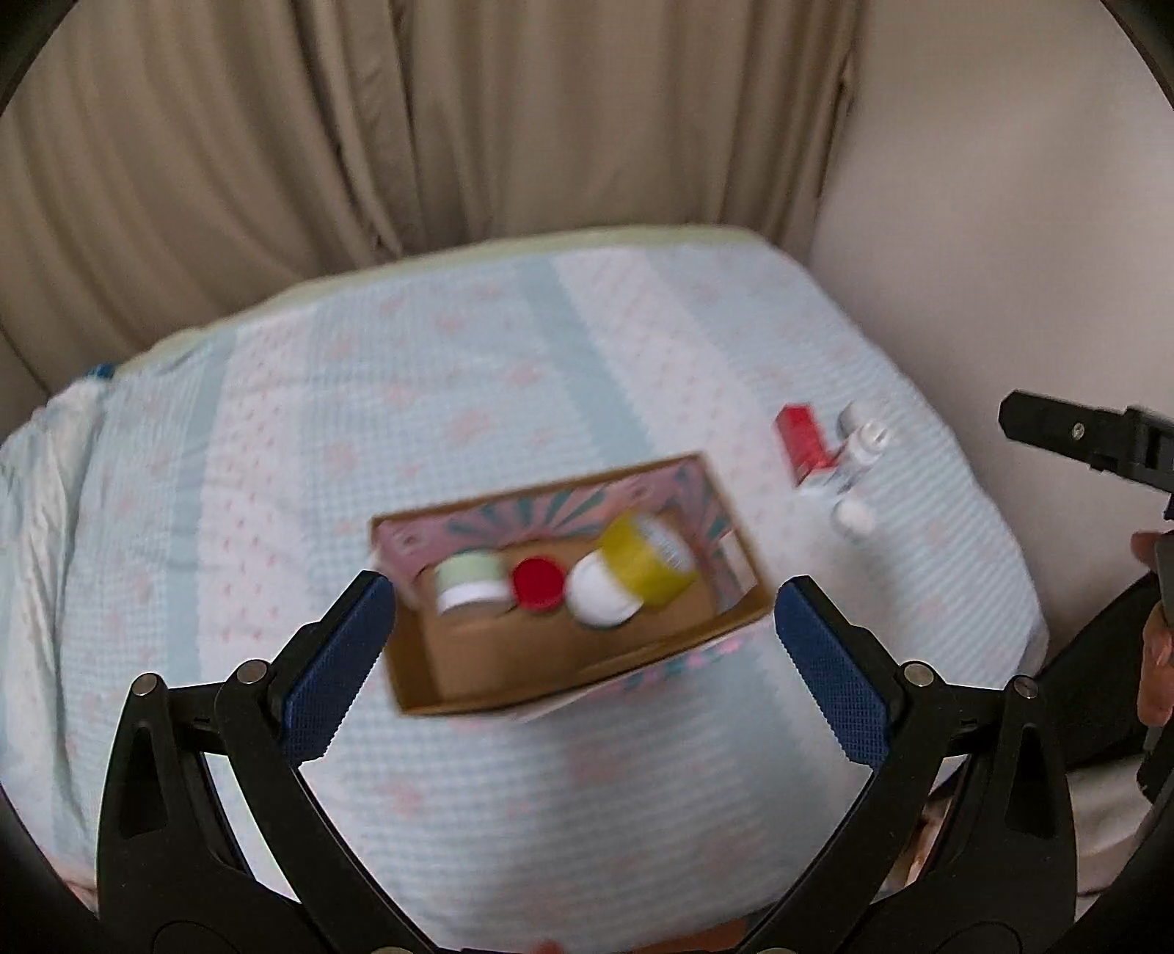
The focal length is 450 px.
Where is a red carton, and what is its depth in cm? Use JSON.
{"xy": [804, 441], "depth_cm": 54.4}
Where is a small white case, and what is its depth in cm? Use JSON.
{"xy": [853, 516], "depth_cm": 51.6}
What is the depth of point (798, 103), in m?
0.682
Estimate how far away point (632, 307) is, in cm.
76.4
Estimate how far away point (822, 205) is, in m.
0.855
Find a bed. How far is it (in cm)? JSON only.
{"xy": [514, 771], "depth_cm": 34.5}
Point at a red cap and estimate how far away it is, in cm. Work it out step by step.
Position in the image: (538, 582)
Endpoints: (537, 555), (537, 613)
Size in the image = 613 - 555 = 58 px
True size: about 5.7 cm
Distance from the camera = focal length * true size / size in the image = 450 * 5.7 / 58 = 44.2 cm
